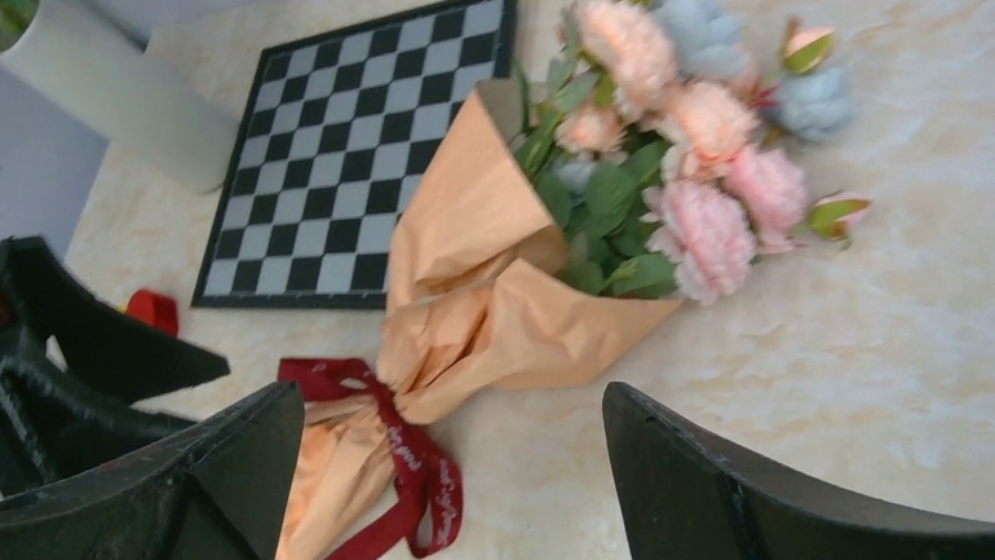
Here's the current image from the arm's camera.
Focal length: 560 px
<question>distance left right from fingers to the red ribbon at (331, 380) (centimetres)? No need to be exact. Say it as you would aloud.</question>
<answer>Nine centimetres to the left.</answer>
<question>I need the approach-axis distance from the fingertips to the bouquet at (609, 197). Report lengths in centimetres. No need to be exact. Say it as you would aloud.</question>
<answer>Twenty centimetres.</answer>
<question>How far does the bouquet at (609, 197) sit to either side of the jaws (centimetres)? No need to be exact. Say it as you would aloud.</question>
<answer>Nine centimetres to the right.</answer>
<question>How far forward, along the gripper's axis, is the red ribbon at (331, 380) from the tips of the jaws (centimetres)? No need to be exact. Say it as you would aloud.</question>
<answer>Fifteen centimetres.</answer>
